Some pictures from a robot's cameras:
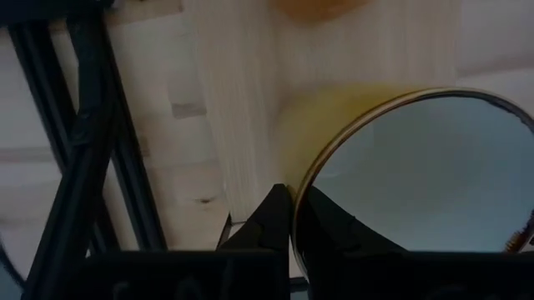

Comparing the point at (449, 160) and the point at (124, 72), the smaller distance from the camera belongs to the point at (449, 160).
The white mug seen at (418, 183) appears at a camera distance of 13.7 centimetres.
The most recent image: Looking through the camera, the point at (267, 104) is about 21.9 centimetres away.
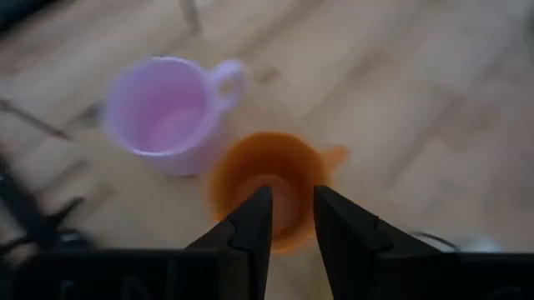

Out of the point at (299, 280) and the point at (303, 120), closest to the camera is the point at (299, 280).
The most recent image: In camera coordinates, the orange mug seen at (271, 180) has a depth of 28.6 centimetres.
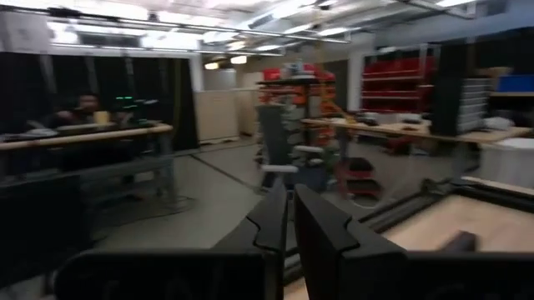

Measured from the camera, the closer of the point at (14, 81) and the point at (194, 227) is the point at (194, 227).
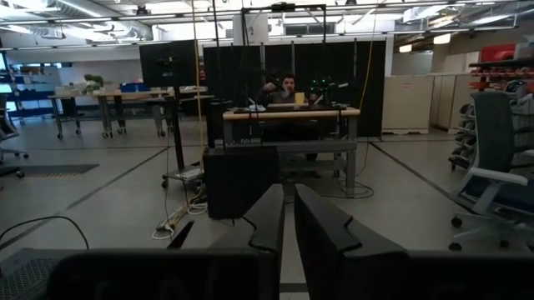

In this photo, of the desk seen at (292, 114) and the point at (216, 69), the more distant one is the point at (216, 69).
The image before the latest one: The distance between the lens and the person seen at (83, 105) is 264.8 centimetres.
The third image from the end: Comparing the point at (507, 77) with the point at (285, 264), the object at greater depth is the point at (507, 77).
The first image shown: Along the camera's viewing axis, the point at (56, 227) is 17.7 centimetres out.
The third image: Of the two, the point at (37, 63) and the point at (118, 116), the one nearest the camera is the point at (118, 116).
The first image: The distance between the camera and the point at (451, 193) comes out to 13.4 centimetres.
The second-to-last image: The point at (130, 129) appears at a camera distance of 220.8 centimetres.
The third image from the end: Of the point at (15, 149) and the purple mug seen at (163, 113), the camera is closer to the purple mug seen at (163, 113).
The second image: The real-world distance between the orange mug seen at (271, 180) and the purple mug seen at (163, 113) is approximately 13.3 centimetres.
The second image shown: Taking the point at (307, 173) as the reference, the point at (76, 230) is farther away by 5.4 centimetres.
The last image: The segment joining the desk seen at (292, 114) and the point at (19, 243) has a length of 231.9 centimetres.
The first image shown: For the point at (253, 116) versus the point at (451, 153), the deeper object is the point at (253, 116).
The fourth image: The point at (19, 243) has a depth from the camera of 198.8 centimetres.
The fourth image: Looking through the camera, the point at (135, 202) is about 261.2 centimetres away.
